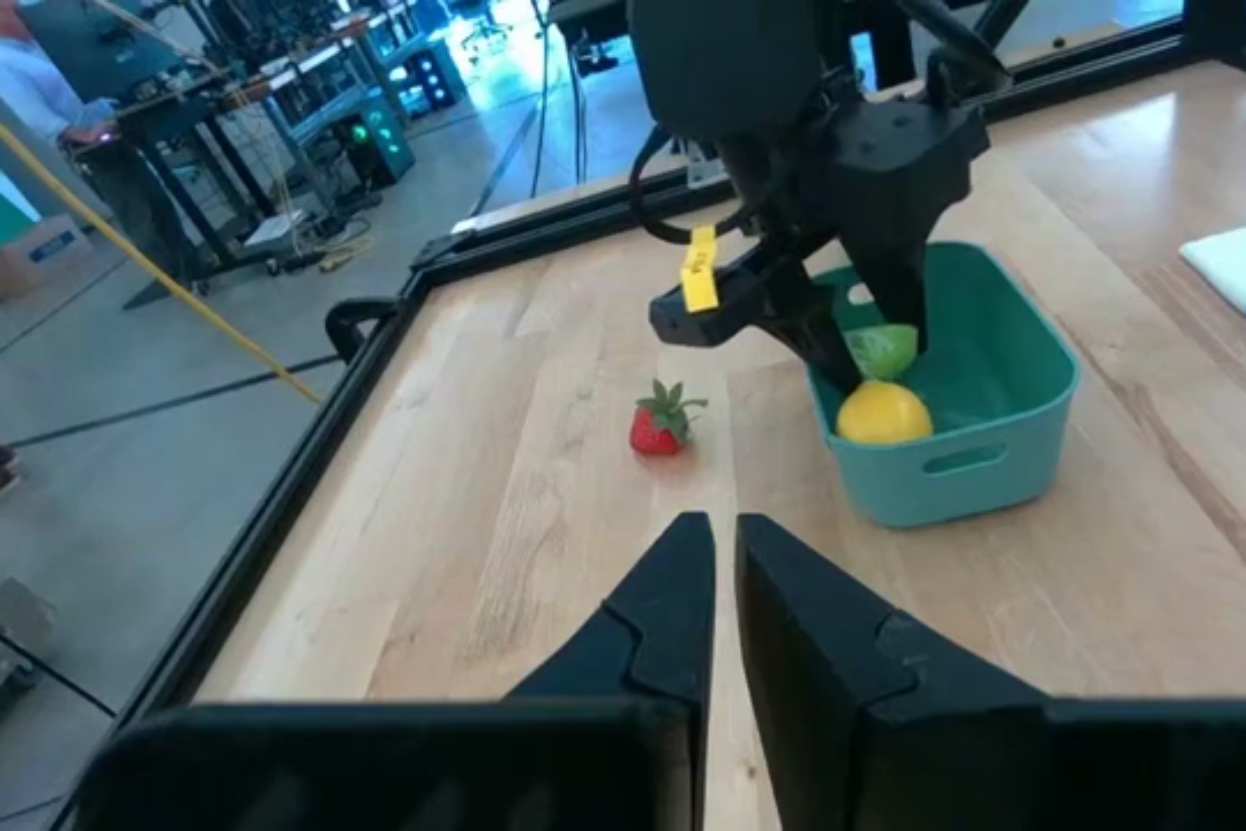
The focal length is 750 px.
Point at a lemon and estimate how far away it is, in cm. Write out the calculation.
Position in the image: (880, 416)
Edge pixels: (838, 412), (926, 412)
Apparent size = 926 - 838 = 88 px
True size ≈ 4.0 cm
Depth = focal length · true size / apparent size = 750 · 4.0 / 88 = 34.1 cm
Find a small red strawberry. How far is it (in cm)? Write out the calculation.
Position in the image: (661, 418)
Edge pixels: (646, 453), (682, 386)
Apparent size = √((682 - 646)² + (453 - 386)²) = 76 px
True size ≈ 4.3 cm
Depth = focal length · true size / apparent size = 750 · 4.3 / 76 = 42.4 cm
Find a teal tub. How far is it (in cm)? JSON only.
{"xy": [993, 377], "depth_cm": 37.4}
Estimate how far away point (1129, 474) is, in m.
0.31
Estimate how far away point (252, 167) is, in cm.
382.5
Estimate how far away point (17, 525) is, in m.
2.53
